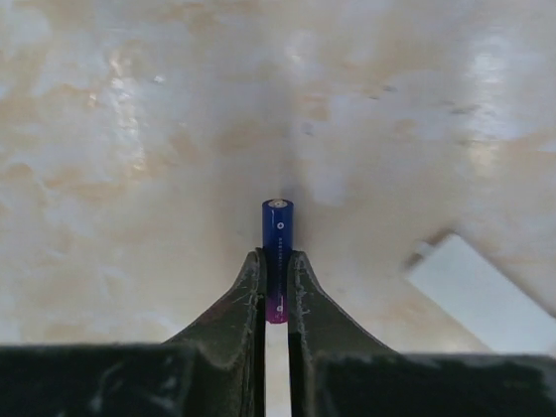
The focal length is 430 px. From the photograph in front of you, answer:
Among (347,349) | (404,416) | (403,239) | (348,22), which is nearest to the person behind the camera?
(404,416)

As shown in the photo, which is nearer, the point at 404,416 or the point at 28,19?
the point at 404,416

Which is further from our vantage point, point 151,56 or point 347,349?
point 151,56

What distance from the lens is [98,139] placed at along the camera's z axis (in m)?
0.15

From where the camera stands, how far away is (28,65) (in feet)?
0.46

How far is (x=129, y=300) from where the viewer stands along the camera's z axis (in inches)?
6.85

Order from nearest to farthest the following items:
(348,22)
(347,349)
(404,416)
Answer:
(404,416) < (347,349) < (348,22)

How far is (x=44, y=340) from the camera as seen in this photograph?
0.19m

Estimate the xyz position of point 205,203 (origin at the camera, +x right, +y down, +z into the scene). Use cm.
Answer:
(-2.6, -0.2, 15.3)

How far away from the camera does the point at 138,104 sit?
0.467ft

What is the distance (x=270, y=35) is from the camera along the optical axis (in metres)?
0.13

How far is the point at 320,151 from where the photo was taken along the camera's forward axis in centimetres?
14.1

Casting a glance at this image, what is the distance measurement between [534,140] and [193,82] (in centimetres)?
11.0

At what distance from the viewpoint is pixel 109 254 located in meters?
0.17

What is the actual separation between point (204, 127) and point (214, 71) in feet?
0.06

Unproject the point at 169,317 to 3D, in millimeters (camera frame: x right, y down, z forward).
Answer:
(-44, 44, 175)

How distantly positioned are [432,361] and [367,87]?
11.1 centimetres

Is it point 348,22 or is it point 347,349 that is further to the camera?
point 348,22

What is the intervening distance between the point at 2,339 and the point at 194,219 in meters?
0.11

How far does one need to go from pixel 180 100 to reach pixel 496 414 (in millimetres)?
129

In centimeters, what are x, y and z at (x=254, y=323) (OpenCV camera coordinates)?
(-0.5, 2.4, 8.9)

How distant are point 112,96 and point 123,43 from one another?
0.058ft

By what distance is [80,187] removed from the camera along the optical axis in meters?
0.16
